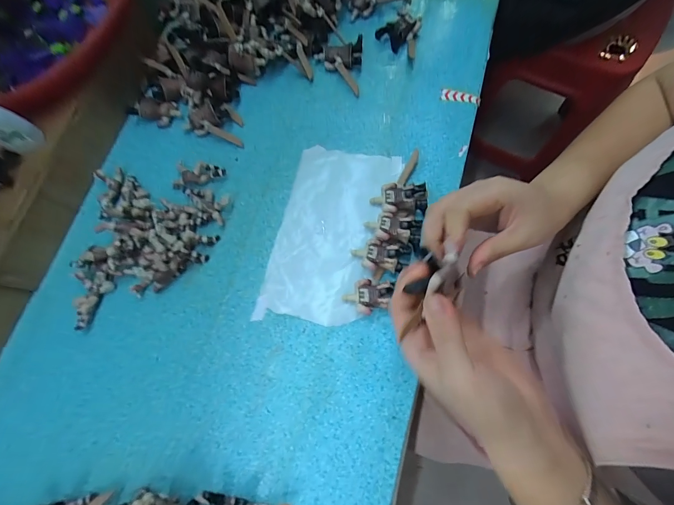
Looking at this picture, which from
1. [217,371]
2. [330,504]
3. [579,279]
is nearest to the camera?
[579,279]

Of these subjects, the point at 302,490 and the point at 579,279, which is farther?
the point at 302,490

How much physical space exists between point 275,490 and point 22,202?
1.196 feet

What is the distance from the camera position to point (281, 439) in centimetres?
29.8

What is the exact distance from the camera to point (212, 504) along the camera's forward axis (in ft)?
0.877

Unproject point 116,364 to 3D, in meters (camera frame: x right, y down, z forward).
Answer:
(-0.226, 0.114, 0.326)

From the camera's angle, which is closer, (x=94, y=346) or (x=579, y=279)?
(x=579, y=279)

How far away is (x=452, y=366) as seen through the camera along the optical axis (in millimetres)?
199

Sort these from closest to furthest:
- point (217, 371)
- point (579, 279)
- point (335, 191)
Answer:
1. point (579, 279)
2. point (217, 371)
3. point (335, 191)

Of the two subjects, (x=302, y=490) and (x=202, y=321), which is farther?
(x=202, y=321)

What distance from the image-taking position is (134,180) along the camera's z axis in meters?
0.374

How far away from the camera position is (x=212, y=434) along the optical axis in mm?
303

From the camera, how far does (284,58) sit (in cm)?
39.2

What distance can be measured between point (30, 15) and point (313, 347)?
48.1 centimetres

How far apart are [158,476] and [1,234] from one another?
273 millimetres

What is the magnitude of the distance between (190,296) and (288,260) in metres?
0.111

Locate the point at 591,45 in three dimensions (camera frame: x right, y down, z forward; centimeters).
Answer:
(56.5, -46.0, 70.7)

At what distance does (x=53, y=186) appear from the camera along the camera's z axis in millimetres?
343

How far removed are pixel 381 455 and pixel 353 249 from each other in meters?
0.196

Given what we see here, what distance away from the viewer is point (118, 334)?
336 millimetres

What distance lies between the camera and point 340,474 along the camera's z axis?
0.943 ft

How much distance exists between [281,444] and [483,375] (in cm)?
20.0

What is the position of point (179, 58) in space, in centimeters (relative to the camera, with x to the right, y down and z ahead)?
(-18.7, -22.9, 37.7)
